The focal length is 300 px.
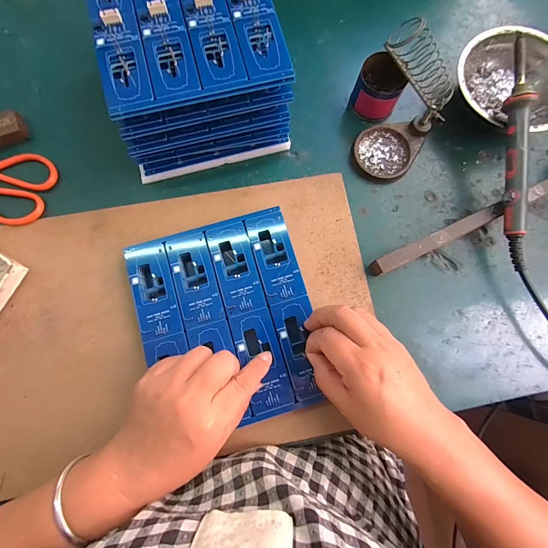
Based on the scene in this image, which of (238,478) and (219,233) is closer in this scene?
(238,478)

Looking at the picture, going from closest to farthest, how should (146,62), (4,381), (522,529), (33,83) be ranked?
(522,529) < (146,62) < (4,381) < (33,83)

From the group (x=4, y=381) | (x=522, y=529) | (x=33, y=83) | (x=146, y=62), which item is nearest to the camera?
(x=522, y=529)

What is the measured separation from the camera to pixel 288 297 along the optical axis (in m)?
0.29

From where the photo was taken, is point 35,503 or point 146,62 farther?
point 146,62

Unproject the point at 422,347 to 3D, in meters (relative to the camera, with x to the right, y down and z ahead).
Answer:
(0.150, 0.074, 0.298)

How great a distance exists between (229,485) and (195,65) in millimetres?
349

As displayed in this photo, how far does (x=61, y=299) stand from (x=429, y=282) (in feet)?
1.26

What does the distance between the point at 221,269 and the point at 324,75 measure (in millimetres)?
272

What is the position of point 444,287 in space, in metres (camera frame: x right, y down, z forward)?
(0.180, 0.014, 0.313)

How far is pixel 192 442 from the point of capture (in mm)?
204

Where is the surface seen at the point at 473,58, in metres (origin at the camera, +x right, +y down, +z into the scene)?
(0.230, -0.249, 0.342)

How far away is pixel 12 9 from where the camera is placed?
41.1 cm

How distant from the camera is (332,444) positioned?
0.30 m

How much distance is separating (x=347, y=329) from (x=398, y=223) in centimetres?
15.7

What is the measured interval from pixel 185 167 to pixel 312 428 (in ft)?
0.98

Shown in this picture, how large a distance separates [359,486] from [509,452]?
0.72 m

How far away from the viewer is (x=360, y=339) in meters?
0.23

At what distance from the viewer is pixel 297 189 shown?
329 millimetres

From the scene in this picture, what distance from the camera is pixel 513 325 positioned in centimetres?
30.4

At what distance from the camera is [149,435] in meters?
0.21

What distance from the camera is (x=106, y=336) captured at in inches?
11.68

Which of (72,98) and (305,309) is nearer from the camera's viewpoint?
(305,309)
